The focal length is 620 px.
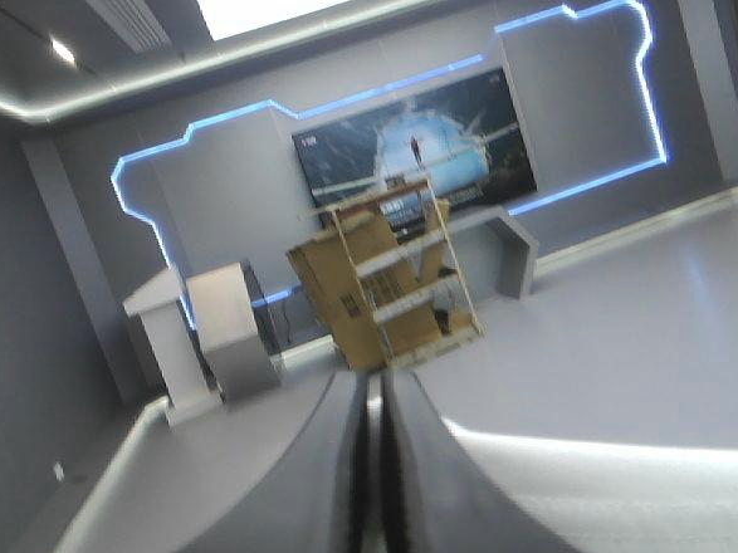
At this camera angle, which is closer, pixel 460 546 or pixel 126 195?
pixel 460 546

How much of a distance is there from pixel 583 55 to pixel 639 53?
511mm

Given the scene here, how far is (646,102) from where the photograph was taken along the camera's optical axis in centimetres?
570.2

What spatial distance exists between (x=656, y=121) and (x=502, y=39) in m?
1.620

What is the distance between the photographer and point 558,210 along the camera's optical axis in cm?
565.1

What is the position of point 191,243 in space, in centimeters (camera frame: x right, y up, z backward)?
(-155.7, 29.5, -547.1)

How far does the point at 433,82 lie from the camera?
18.224 ft

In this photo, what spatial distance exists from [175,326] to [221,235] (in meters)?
0.916

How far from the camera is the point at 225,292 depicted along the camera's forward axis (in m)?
4.792

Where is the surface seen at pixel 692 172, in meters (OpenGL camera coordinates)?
(2.976, 0.960, -5.728)

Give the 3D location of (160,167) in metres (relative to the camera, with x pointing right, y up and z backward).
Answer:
(-1.848, 0.967, -5.503)

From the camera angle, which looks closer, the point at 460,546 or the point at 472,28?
the point at 460,546

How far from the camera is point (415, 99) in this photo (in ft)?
18.131

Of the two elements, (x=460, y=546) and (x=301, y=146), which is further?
(x=301, y=146)

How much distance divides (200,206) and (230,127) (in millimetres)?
765

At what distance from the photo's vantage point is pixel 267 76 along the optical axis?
18.390ft

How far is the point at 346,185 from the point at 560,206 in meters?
1.960

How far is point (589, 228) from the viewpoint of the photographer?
5.668 metres

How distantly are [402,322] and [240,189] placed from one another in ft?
6.639

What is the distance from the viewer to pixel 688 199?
5706 millimetres

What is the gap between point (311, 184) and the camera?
216.79 inches
